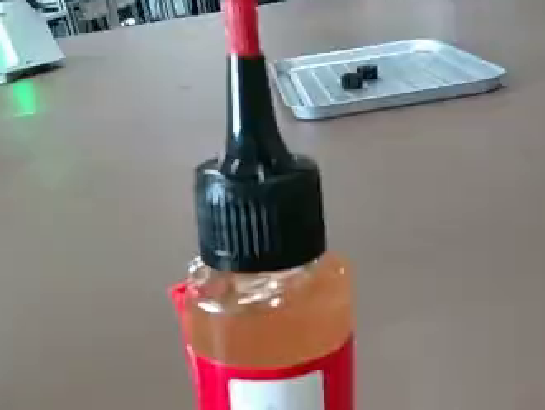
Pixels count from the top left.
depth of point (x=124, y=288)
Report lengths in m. 0.32 meters from the camera.
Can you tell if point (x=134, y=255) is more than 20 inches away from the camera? No.
